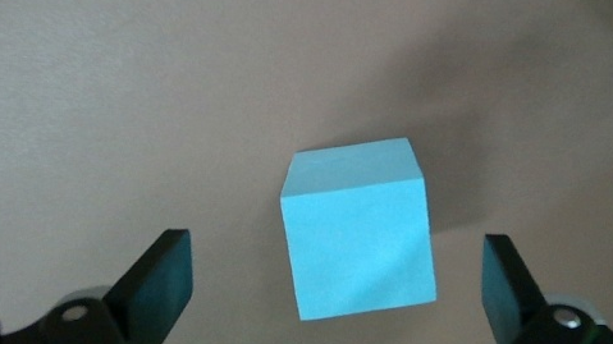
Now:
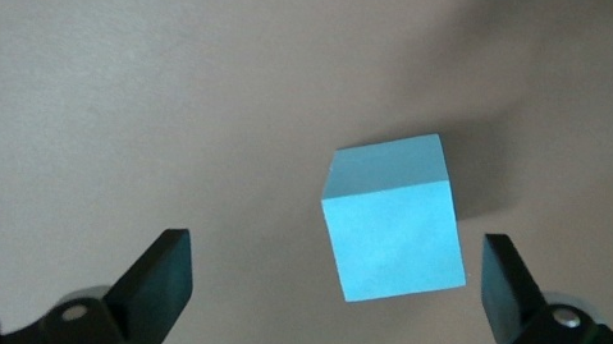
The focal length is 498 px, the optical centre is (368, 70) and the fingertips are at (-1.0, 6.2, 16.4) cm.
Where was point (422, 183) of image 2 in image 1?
[394, 182]
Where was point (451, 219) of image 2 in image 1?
[424, 224]
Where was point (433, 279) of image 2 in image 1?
[401, 292]
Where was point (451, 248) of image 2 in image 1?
[422, 257]
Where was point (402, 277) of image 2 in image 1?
[366, 289]
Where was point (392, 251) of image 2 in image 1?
[357, 260]
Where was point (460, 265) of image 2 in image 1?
[431, 276]
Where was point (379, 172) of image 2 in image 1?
[345, 172]
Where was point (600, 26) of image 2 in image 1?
[573, 32]
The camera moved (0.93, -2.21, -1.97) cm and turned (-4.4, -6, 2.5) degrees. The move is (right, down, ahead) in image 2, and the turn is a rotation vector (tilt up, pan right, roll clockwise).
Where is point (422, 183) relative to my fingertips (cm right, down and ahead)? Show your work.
Match in image 1: (394, 182)
Lens distortion: small
With the camera's turn undone = (394, 182) rotated by (4.4, 6, -2.5) degrees = (450, 141)
Shift in y = 141 - 183 = -42 px
Pixels from centre = 141 - 70 = 71 px
Depth = (focal length · move down - pixels from centre · move ahead) / shift = (498 · (-2.21) - 71 · (-1.97)) / (-42) = (-1100.58 - (-139.87)) / (-42) = -960.71 / (-42) = 22.9 cm
Right of the camera = (x - centre x) · depth / focal length = (422 - 368) · 22.9 / 498 = 2.5 cm
Down from the camera = (y - centre y) · depth / focal length = (183 - 70) · 22.9 / 498 = 5.2 cm
From the fingertips = (right, down, depth) - fingertips = (2.5, 5.2, 22.9) - (-1.0, 6.2, 16.4) = (3.5, -1.0, 6.5) cm
Between the fingers? no
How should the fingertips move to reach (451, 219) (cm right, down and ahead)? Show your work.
Match in image 1: (424, 224)
Lens distortion: small
With the camera's turn undone = (424, 224) rotated by (4.4, 6, -2.5) degrees = (482, 182)
Shift in y = 182 - 219 = -37 px
Pixels from centre = 182 - 70 = 112 px
Depth = (focal length · move down - pixels from centre · move ahead) / shift = (498 · (-2.21) - 112 · (-1.97)) / (-37) = (-1100.58 - (-220.64)) / (-37) = -879.94 / (-37) = 23.8 cm
Right of the camera = (x - centre x) · depth / focal length = (451 - 368) · 23.8 / 498 = 4.0 cm
Down from the camera = (y - centre y) · depth / focal length = (219 - 70) · 23.8 / 498 = 7.1 cm
From the fingertips = (right, down, depth) - fingertips = (4.0, 7.1, 23.8) - (-1.0, 6.2, 16.4) = (5.0, 0.9, 7.4) cm
Between the fingers? no
